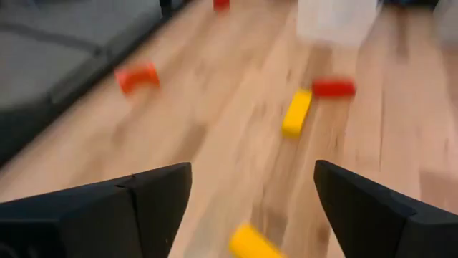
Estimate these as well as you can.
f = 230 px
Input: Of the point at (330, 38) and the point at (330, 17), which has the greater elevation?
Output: The point at (330, 17) is higher.
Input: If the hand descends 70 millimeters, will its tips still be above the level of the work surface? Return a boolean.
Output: true
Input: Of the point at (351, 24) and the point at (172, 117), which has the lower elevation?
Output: The point at (172, 117) is lower.
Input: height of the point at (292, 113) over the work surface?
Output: Its height is 17 millimeters.
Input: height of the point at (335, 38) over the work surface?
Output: It's 19 millimeters up.
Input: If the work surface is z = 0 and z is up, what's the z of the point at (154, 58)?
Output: Its height is 0 millimeters.
